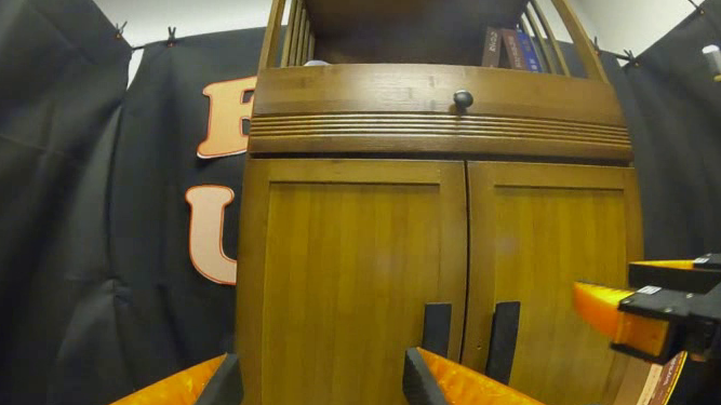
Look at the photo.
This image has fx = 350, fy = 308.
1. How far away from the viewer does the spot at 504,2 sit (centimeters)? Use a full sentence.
From where the picture was taken, the spot at 504,2 is about 68.7 cm away.
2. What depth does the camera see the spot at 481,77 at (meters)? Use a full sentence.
Looking through the camera, the spot at 481,77 is about 0.461 m away.
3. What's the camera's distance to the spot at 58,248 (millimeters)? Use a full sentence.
In camera coordinates, the spot at 58,248 has a depth of 676 mm.
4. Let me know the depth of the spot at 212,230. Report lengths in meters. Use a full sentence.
In camera coordinates, the spot at 212,230 has a depth of 0.899 m.
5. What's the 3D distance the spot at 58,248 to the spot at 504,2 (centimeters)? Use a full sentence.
The real-world distance between the spot at 58,248 and the spot at 504,2 is approximately 140.3 cm.
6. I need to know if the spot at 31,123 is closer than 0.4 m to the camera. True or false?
false
